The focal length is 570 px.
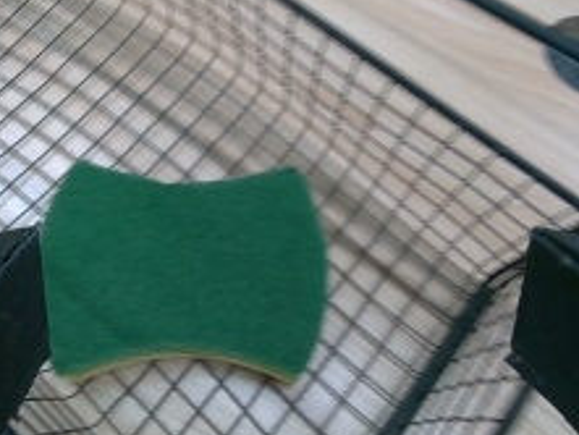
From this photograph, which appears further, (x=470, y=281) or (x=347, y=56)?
(x=347, y=56)

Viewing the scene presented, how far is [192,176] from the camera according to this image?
0.777 feet

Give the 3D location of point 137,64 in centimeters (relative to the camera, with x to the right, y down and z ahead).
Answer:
(-6.9, -7.0, 25.4)

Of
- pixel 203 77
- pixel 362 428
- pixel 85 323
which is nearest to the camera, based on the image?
pixel 85 323

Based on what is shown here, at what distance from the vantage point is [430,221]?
24.4cm

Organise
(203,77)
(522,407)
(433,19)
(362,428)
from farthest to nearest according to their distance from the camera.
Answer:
1. (433,19)
2. (203,77)
3. (362,428)
4. (522,407)

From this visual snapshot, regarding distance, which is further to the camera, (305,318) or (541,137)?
(541,137)

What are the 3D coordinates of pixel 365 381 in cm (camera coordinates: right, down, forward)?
(2.8, 6.1, 21.5)

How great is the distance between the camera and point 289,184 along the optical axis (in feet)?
0.691

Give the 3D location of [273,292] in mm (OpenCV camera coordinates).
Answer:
(-6, 25, 195)

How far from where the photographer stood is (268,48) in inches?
10.51

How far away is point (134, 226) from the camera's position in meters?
0.196

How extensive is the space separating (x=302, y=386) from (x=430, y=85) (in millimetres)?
149

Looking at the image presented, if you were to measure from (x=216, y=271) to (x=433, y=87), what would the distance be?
0.464 feet

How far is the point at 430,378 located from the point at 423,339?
0.58 inches

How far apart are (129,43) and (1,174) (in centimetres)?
8.4

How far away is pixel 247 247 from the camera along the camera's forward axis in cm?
19.9

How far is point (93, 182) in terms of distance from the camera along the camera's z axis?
0.199m

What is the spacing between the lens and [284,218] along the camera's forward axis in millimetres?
205

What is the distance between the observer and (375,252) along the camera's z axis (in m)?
0.235

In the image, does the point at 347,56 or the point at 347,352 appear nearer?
the point at 347,352

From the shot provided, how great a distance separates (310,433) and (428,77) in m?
0.167

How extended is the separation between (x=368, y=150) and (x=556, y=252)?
0.554ft
